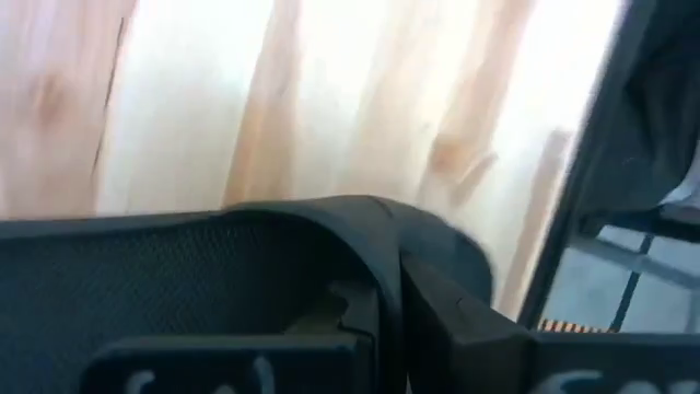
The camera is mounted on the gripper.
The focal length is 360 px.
Input: I'd like the distance from the camera to the spot at (534,180). Measure in centimeters. Just the number.
Output: 19.4
Input: How far into the scene is the spot at (511,195), counting from the camera (centimeters)? Just the number.
Output: 19.1
Input: From where this photo was taken, how far away is the spot at (54,34) (centimeters)? Just the number.
Output: 11.0
